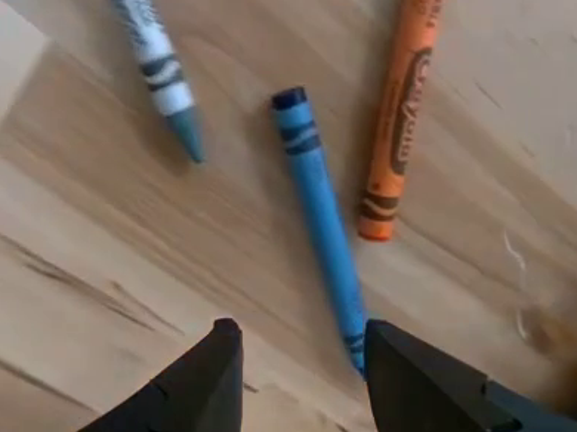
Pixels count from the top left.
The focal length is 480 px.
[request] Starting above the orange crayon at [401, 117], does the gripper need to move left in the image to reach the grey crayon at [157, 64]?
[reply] yes
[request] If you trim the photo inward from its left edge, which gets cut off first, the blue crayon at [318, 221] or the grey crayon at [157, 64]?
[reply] the grey crayon
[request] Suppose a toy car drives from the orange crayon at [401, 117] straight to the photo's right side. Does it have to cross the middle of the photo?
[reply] no
